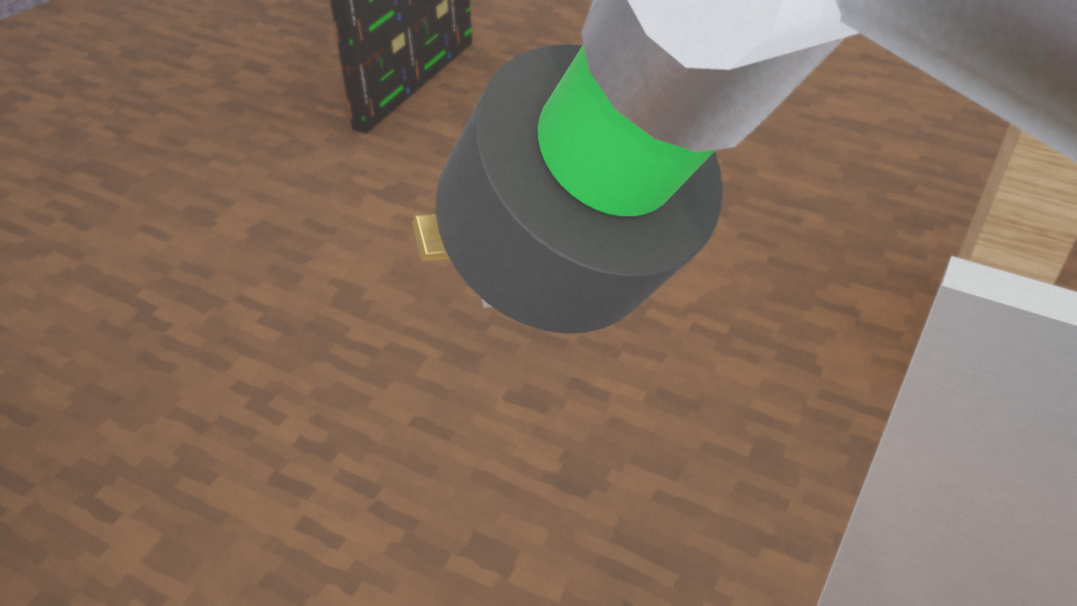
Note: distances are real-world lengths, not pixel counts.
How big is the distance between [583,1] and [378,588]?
67.49 inches

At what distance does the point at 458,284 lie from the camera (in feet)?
5.442

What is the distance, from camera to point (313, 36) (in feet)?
7.629

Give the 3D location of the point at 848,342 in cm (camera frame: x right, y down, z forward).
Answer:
(51.1, 6.5, 154.7)

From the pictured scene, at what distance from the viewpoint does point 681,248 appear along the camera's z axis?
0.284 m

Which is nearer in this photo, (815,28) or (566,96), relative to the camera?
(815,28)

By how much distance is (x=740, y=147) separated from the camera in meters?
1.959

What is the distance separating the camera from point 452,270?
1687 millimetres

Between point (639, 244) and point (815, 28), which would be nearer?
point (815, 28)

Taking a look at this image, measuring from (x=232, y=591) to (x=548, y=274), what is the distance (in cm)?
110.6

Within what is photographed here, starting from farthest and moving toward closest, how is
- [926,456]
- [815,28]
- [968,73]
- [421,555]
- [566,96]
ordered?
[421,555] > [926,456] > [566,96] > [815,28] > [968,73]

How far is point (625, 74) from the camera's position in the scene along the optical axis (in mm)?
229

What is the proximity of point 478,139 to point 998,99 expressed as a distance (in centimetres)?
15.8

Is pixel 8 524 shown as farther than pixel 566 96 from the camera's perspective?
Yes

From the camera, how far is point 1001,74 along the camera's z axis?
0.135m

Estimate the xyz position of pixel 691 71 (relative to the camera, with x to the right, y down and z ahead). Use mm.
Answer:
(35, -53, 217)

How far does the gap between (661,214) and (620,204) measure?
21mm

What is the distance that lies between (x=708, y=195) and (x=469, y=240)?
0.077 meters

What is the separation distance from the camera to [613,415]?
1440mm

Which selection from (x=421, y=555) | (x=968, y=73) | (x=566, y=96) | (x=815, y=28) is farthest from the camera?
(x=421, y=555)

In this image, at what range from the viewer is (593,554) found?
1.266 metres

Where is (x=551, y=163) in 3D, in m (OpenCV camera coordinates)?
(0.004, -0.040, 0.272)

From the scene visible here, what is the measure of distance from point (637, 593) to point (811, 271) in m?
0.723
